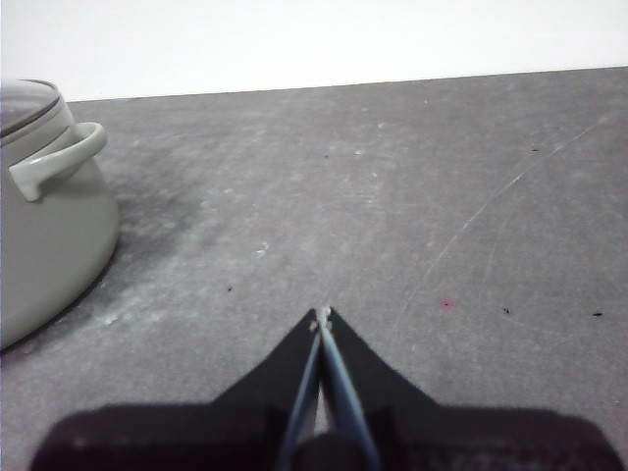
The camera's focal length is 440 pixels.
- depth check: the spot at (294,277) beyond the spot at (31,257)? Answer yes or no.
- Yes.
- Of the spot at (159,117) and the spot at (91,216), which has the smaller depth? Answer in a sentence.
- When the spot at (159,117) and the spot at (91,216) are compared by distance to the camera, the closer is the spot at (91,216).
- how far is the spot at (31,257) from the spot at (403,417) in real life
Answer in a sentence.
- distance from the spot at (403,417) to the spot at (31,257) is roughly 30.3 centimeters
